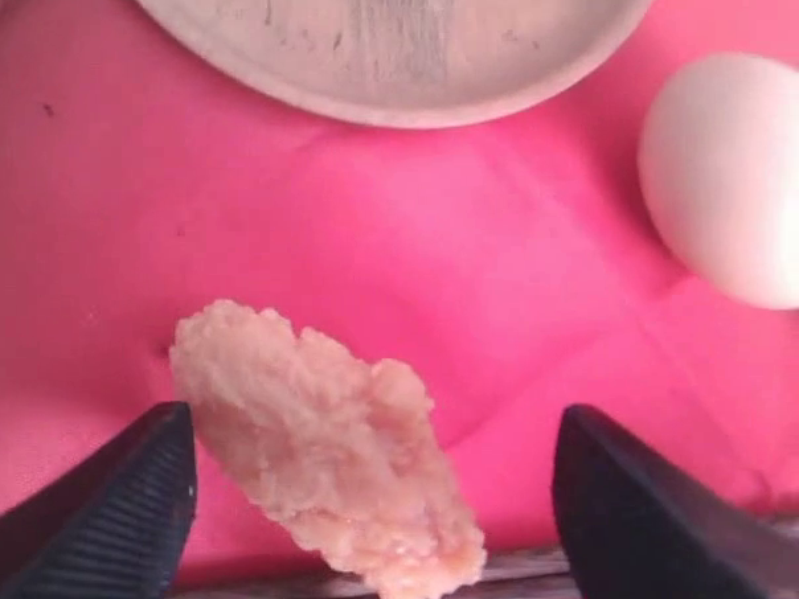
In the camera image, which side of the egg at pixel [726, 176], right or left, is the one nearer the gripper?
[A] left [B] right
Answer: [A]
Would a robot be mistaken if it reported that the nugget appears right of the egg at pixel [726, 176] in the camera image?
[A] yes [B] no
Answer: [A]
